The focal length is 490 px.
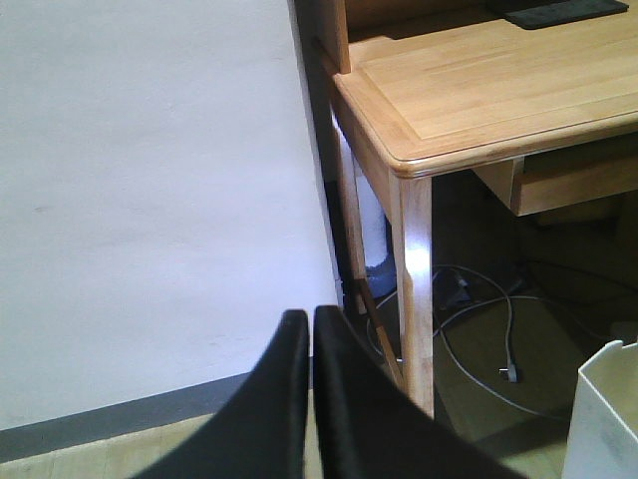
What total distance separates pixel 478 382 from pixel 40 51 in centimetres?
108.4

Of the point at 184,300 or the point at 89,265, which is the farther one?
the point at 184,300

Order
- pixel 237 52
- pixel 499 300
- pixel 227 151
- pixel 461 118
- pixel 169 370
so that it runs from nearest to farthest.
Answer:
pixel 461 118
pixel 237 52
pixel 227 151
pixel 169 370
pixel 499 300

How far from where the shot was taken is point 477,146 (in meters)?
0.535

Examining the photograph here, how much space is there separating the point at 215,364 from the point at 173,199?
0.421 meters

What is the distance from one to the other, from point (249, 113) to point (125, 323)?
490mm

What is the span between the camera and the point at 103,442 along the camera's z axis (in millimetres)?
1117

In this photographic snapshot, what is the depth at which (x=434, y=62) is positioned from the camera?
0.755 meters

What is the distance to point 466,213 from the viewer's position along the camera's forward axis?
1.674m

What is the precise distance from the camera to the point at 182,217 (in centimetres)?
86.1

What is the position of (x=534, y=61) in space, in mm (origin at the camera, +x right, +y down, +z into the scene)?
(313, -218, 696)

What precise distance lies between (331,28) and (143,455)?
946 mm

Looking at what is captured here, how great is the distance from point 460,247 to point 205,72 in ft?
3.479

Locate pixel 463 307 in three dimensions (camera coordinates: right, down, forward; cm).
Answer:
(41.6, 24.3, 134.8)

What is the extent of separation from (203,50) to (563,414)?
1022mm

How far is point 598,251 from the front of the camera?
1448mm

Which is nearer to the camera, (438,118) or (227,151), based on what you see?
(438,118)

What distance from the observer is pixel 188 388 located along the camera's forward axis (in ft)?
3.591

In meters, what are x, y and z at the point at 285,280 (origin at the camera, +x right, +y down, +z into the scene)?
(-0.047, 0.125, 0.983)

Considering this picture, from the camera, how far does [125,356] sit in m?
1.010

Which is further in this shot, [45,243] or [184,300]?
[184,300]

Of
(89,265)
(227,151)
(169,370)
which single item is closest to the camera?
(227,151)

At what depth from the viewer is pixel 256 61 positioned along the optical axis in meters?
0.739
